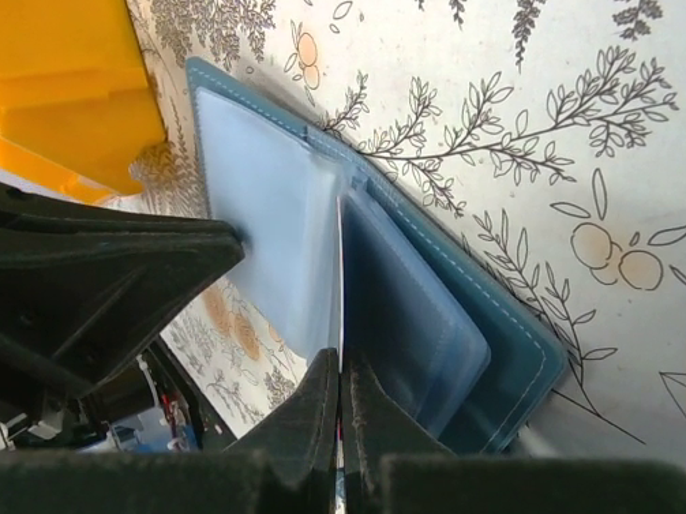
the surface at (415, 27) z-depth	12.9 centimetres
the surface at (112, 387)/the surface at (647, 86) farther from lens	The surface at (112, 387)
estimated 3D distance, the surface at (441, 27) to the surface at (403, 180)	4.0 centimetres
